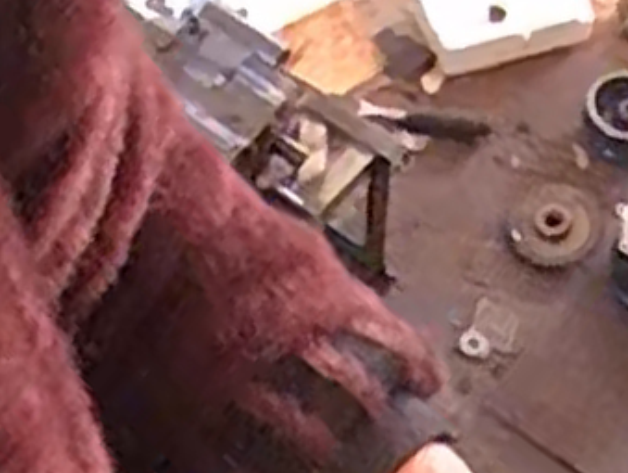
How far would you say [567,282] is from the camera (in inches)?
64.03

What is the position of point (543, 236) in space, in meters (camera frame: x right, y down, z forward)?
(0.286, 0.000, 1.630)

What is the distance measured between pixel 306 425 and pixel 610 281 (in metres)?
1.29

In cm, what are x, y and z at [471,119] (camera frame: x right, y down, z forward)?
(21.3, -15.7, 177.3)

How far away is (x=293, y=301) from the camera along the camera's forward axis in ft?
1.31

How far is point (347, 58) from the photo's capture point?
1813mm

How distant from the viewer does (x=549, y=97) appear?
1757 mm

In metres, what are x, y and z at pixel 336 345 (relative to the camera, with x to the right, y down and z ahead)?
(0.007, 0.032, 0.391)

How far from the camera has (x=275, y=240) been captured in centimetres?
41.8

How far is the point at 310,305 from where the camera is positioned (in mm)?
401

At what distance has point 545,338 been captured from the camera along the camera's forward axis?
5.291 feet

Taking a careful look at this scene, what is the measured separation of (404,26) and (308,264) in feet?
4.87

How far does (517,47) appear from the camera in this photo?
1.83 metres

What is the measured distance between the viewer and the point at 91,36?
26.0 cm
